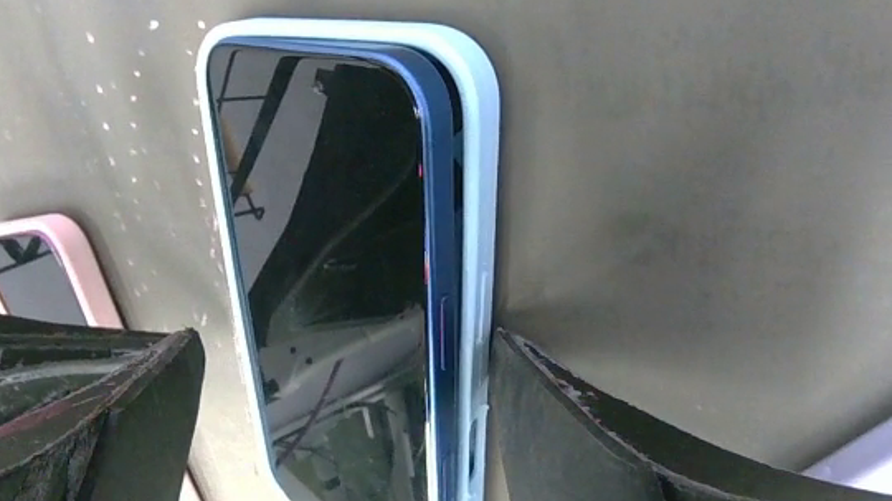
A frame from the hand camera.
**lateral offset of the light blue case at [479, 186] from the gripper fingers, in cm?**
Right: 2.6 centimeters

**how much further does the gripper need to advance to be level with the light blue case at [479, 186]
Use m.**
Roughly 0.009 meters

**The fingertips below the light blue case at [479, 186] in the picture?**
Yes

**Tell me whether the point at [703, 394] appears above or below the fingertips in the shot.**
Below

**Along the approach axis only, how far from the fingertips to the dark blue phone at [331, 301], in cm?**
Roughly 0.9 centimeters

